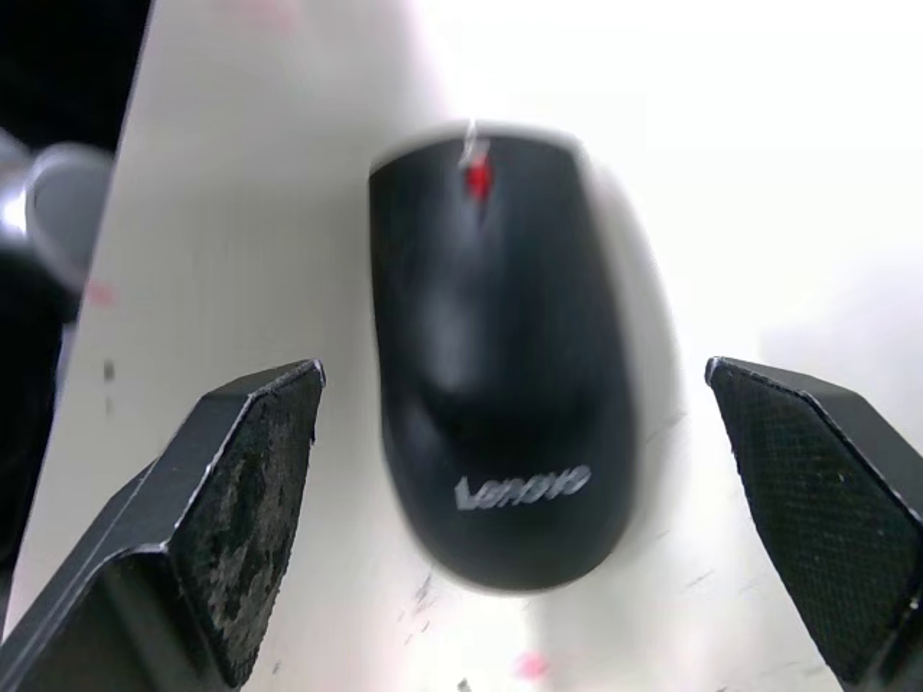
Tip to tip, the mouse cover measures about 11 centimetres.
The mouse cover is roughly 6 centimetres across.
